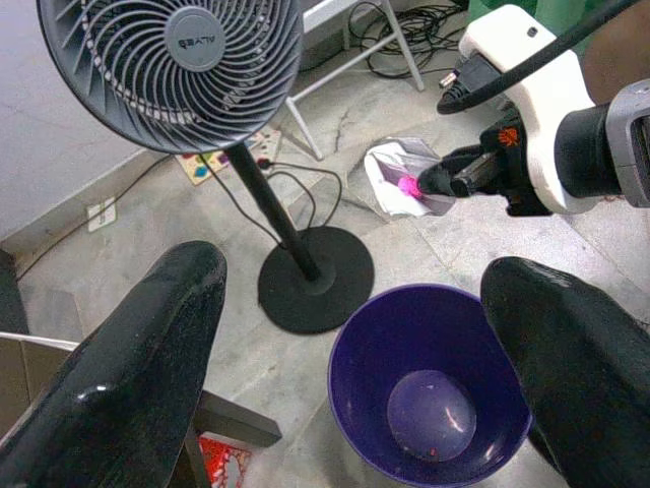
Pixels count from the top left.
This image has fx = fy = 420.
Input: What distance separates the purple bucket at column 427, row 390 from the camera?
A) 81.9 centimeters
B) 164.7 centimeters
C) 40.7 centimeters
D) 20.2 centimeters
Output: A) 81.9 centimeters
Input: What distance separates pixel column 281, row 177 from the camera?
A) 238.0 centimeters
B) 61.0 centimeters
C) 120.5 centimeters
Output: C) 120.5 centimeters
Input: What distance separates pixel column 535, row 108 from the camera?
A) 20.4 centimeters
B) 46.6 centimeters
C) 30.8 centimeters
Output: A) 20.4 centimeters
